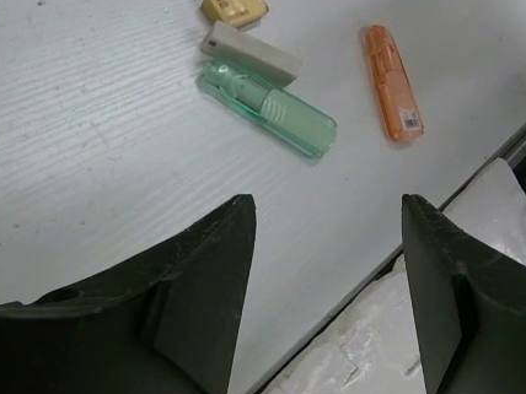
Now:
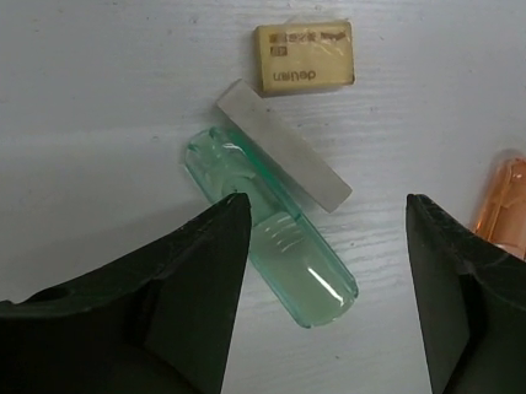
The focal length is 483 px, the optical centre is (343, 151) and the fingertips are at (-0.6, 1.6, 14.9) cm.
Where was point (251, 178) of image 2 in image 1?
[246, 77]
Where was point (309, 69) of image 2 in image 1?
[243, 9]
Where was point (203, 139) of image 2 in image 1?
[208, 68]
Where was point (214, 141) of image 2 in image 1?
[214, 67]
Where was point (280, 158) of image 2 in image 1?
[257, 54]
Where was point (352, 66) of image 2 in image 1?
[263, 1]
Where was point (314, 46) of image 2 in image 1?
out of view
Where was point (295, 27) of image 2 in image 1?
out of view
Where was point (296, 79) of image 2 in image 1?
[240, 16]
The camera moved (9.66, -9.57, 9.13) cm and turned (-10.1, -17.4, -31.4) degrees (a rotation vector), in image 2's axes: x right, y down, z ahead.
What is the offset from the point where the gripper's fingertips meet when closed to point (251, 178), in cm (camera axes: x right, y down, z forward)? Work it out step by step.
Same point in image 1: (246, 77)
Lens distortion: small
Without the rotation = (246, 77) rotated by (10.1, 17.4, 31.4) degrees = (465, -12)
Shift in x = 465 − 251 = 214 px
Pixels from centre = 465 − 343 = 122 px
Depth = (focal length × move right − pixels from centre × move ahead) ÷ shift = (483 × 9.66 − 122 × 9.13) ÷ 214 = (4665.78 − 1113.86) ÷ 214 = 3551.92 ÷ 214 = 16.6 cm
Right of the camera = (x − centre x) × depth ÷ focal length = (251 − 343) × 16.6 ÷ 483 = -3.2 cm
Down from the camera = (y − centre y) × depth ÷ focal length = (178 − 151) × 16.6 ÷ 483 = 0.9 cm
Offset = (right, down, depth) − fingertips = (-3.2, 0.9, 16.6) − (-0.6, 1.6, 14.9) = (-2.6, -0.7, 1.7) cm
Would closing now pinch that exact spot? no
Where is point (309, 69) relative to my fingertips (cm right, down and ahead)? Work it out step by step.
Same point in image 1: (243, 9)
Lens distortion: small
Without the rotation = (243, 9) rotated by (10.1, 17.4, 31.4) degrees = (503, -82)
Shift in x = 503 − 309 = 194 px
Pixels from centre = 503 − 343 = 160 px
Depth = (focal length × move right − pixels from centre × move ahead) ÷ shift = (483 × 9.66 − 160 × 9.13) ÷ 194 = (4665.78 − 1460.8) ÷ 194 = 3204.98 ÷ 194 = 16.5 cm
Right of the camera = (x − centre x) × depth ÷ focal length = (309 − 343) × 16.5 ÷ 483 = -1.2 cm
Down from the camera = (y − centre y) × depth ÷ focal length = (69 − 151) × 16.5 ÷ 483 = -2.8 cm
Offset = (right, down, depth) − fingertips = (-1.2, -2.8, 16.5) − (-0.6, 1.6, 14.9) = (-0.6, -4.4, 1.6) cm
Would closing now pinch that exact spot? no
